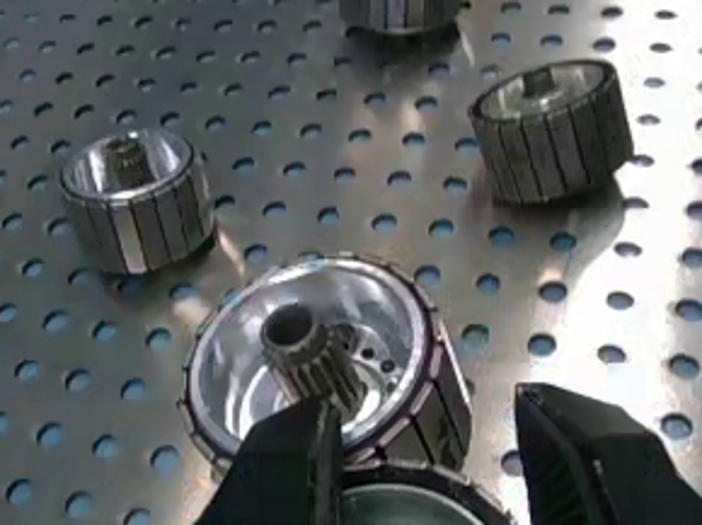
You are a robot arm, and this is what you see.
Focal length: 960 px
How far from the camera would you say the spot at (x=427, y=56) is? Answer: 0.301 meters
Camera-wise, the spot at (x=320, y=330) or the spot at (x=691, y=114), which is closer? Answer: the spot at (x=320, y=330)
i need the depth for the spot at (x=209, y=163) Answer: 0.280 meters
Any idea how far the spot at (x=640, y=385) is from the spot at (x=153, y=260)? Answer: 0.127 meters
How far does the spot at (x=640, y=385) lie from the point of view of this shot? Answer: 0.211 meters
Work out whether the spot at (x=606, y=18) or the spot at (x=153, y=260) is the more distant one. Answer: the spot at (x=606, y=18)
